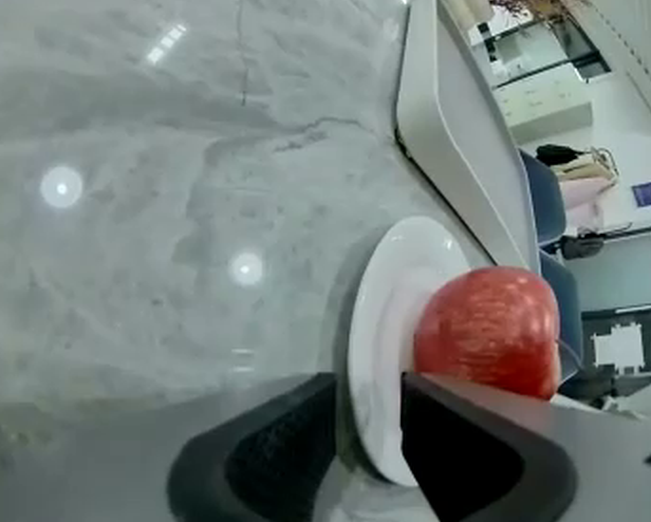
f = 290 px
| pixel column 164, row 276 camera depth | 3 in |
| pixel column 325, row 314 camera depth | 4 in |
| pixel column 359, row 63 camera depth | 6 in |
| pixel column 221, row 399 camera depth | 3 in |
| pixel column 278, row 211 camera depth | 4 in |
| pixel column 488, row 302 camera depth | 4 in |
